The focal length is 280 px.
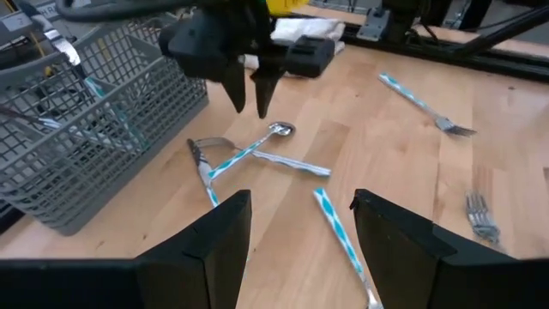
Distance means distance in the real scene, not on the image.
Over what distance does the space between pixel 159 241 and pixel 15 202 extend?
14.8cm

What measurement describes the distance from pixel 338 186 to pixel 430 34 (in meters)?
0.477

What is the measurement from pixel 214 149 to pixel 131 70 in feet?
0.587

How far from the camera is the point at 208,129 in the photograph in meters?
0.470

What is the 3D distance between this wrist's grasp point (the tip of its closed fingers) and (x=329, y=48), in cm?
19.8

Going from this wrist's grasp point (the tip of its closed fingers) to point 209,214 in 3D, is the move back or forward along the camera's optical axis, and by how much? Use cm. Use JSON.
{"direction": "back", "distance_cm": 2.7}

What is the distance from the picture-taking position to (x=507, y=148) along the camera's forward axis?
1.417ft

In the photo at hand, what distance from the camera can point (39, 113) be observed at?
32.6 centimetres

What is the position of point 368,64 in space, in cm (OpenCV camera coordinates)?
(19.8, -20.0, 59.7)

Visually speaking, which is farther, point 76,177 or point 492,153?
point 492,153

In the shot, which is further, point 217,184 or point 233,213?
point 217,184

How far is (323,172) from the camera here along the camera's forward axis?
0.389 meters

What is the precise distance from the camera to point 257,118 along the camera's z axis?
48.5cm

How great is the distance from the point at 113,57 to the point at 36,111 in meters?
0.126

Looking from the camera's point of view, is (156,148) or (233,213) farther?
(156,148)

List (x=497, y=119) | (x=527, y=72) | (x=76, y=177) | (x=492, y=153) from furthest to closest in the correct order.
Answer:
1. (x=527, y=72)
2. (x=497, y=119)
3. (x=492, y=153)
4. (x=76, y=177)

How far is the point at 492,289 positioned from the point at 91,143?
37.7 centimetres

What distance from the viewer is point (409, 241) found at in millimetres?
69

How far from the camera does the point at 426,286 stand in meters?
0.064

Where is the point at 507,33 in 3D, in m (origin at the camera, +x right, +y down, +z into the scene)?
(0.438, -0.235, 0.523)

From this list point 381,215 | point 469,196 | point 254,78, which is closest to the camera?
point 381,215

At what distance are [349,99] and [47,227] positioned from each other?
50.0cm

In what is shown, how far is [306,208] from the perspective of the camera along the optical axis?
367 millimetres

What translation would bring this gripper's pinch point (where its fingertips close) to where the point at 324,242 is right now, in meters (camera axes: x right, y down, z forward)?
(0.048, 0.083, 0.225)

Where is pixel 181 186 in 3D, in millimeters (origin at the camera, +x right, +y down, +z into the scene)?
(-134, 41, 391)

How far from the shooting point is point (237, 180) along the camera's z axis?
397mm

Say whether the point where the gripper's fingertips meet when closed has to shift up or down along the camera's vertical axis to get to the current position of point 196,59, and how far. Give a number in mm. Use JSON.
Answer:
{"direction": "up", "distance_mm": 98}
